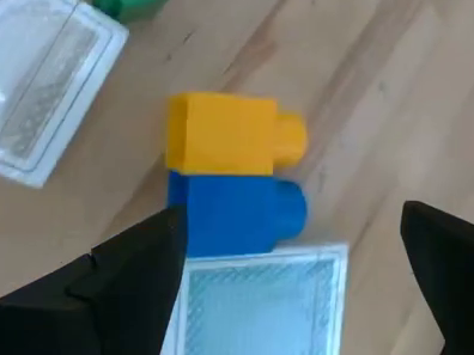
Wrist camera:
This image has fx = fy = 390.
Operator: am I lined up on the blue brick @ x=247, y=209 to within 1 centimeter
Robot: nope
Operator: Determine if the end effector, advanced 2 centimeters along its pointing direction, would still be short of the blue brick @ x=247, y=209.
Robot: yep
